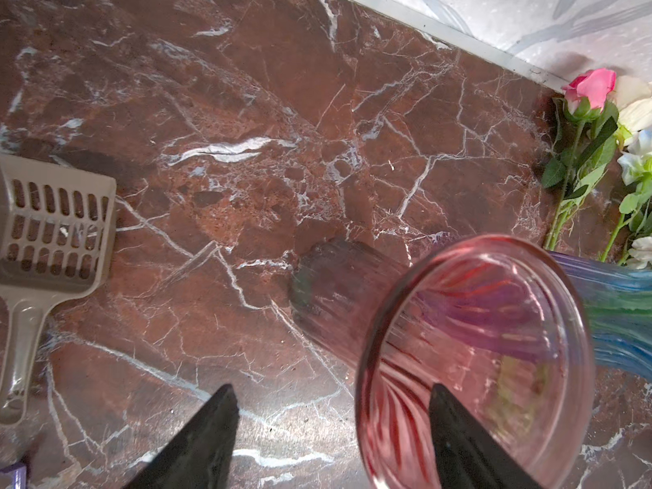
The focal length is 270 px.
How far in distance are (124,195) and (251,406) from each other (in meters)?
0.229

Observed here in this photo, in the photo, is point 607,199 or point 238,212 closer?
point 238,212

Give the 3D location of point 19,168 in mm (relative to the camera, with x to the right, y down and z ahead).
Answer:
(-249, -58, 230)

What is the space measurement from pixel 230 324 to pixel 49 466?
0.606ft

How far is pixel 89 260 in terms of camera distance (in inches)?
9.76

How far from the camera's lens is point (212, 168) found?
0.276 meters

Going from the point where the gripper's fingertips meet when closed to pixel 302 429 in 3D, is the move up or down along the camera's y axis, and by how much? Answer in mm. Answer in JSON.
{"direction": "down", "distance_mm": 136}

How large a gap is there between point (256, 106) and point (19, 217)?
0.728ft

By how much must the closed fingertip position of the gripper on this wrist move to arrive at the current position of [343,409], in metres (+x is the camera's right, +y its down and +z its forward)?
(0.019, 0.122, 0.213)

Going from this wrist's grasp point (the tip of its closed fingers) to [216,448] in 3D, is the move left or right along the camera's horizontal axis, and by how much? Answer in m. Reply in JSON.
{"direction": "left", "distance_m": 0.033}

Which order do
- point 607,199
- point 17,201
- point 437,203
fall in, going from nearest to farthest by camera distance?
point 17,201, point 437,203, point 607,199

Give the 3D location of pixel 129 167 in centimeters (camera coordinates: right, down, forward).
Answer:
(-18.2, -6.7, 26.0)

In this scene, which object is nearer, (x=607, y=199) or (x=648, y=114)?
(x=648, y=114)

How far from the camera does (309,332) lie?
11.72 inches

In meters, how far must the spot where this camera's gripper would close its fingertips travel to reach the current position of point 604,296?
0.196

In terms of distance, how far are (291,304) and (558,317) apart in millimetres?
229

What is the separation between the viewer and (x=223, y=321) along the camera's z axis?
0.278 meters

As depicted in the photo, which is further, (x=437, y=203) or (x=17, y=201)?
(x=437, y=203)

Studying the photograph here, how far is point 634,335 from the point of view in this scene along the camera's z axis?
151 mm

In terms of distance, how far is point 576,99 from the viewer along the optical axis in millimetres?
347

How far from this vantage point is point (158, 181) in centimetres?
26.5

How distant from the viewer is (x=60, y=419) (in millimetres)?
249

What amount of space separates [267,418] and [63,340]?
0.651ft

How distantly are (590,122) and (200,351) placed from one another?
0.545 metres

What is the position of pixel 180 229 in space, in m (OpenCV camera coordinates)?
(-0.141, -0.013, 0.269)

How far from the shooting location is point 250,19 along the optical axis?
284 millimetres

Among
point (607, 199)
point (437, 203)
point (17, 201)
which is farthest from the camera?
point (607, 199)
